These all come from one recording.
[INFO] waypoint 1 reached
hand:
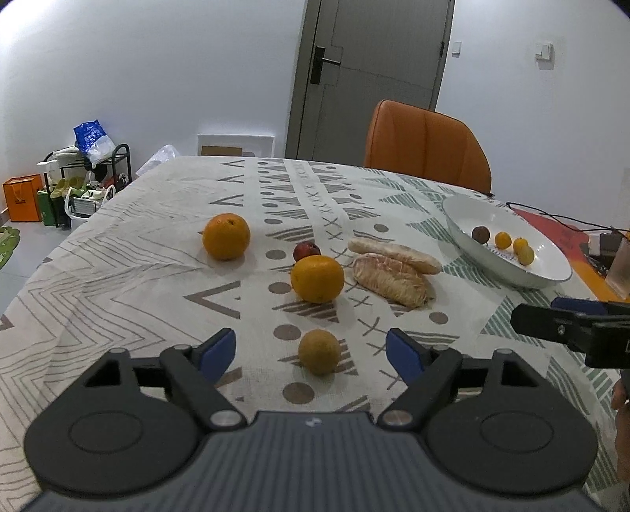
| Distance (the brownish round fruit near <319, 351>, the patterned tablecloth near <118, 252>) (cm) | 20 |
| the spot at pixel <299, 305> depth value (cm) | 22 |
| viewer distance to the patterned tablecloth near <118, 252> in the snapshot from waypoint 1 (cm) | 23 |
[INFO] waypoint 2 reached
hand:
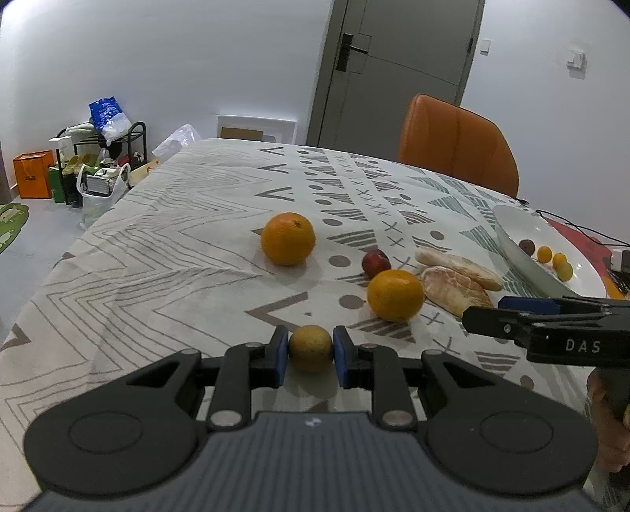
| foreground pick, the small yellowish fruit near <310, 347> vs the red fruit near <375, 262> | small yellowish fruit |
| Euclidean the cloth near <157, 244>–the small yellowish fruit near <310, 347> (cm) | 16 |
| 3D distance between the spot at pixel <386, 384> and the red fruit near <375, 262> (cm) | 15 |
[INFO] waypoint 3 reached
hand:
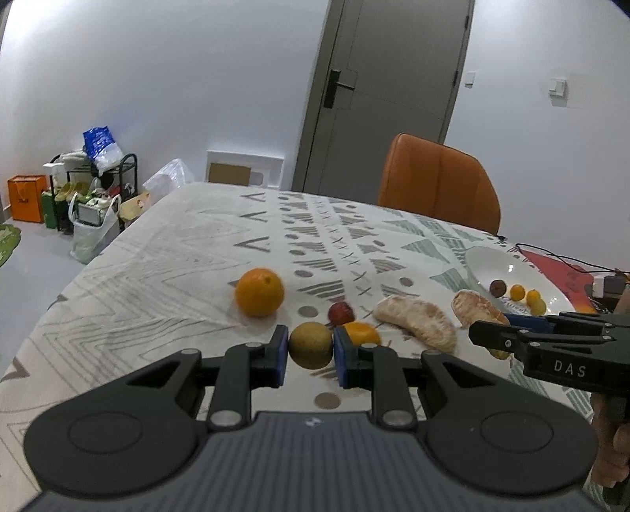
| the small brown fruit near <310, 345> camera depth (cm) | 13 |
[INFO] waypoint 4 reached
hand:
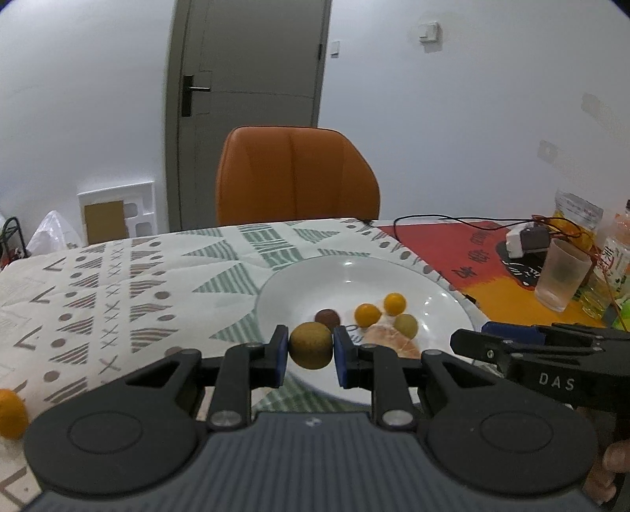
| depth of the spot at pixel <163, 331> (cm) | 25 |
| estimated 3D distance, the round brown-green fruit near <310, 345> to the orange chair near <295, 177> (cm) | 70 |
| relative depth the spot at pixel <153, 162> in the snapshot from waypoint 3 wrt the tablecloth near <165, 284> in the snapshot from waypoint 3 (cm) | 129 |
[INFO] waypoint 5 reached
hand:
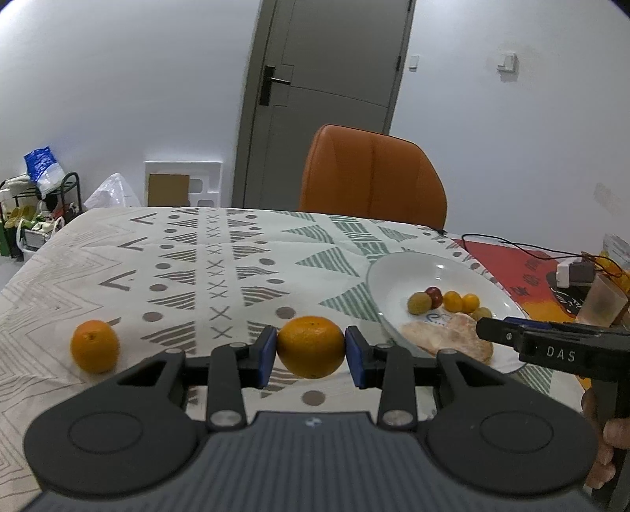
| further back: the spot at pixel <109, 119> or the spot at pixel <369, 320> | spot at pixel <109, 119> |
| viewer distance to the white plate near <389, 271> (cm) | 33 |
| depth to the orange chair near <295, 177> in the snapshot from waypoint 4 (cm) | 78 |
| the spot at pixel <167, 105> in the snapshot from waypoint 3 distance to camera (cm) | 138 |
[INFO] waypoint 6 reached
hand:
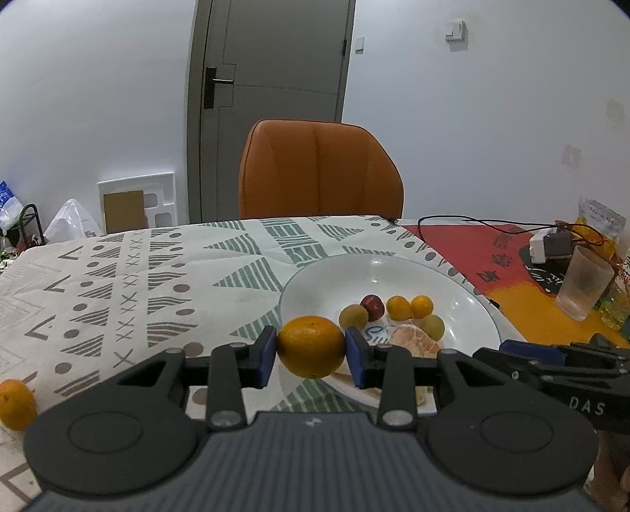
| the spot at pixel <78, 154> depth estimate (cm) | 113 |
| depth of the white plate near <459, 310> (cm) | 28 |
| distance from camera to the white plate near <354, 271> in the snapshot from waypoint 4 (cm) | 33 |
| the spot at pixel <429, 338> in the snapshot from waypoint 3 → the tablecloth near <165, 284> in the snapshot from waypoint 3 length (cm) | 25 |
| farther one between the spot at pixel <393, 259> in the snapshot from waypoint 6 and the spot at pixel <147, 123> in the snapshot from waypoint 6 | spot at pixel <147, 123> in the snapshot from waypoint 6 |
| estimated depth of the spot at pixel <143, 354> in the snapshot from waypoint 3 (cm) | 18 |
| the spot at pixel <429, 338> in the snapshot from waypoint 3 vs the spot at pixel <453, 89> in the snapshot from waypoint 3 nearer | spot at pixel <429, 338> in the snapshot from waypoint 3 |
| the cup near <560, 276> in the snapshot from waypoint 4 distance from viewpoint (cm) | 34 |
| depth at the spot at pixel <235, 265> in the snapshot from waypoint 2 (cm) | 21 |
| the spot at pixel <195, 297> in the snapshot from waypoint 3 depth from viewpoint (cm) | 24 |
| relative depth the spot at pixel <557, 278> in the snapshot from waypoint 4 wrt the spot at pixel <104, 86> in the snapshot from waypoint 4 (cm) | -66 |
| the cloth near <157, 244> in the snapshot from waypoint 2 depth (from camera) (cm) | 22 |
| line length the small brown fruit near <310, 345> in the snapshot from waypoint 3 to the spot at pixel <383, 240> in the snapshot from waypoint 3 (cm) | 32 |
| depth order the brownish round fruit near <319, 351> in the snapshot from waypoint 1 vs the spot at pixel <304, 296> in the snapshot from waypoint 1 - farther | spot at pixel <304, 296> in the snapshot from waypoint 1 |
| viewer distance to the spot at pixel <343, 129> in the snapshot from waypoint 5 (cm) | 74 |
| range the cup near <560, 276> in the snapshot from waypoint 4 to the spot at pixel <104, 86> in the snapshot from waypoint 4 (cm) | 185 |
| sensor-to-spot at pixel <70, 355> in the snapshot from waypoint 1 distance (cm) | 14 |
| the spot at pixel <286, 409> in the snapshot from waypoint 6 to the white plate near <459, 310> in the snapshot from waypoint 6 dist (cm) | 20 |
